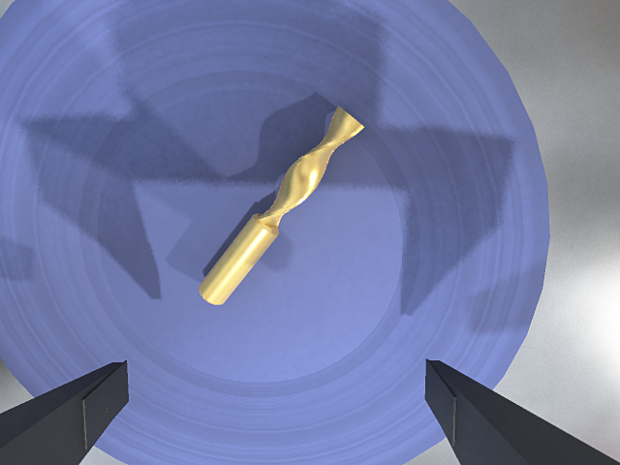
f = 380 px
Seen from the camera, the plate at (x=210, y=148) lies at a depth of 150 millimetres.
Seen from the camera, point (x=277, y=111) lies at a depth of 144 millimetres.
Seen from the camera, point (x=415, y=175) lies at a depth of 145 millimetres.
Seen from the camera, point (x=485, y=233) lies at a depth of 142 millimetres.
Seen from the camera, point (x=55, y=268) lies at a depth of 162 millimetres.
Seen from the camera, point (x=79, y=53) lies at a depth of 132 millimetres.
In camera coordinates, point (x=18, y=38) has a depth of 127 millimetres.
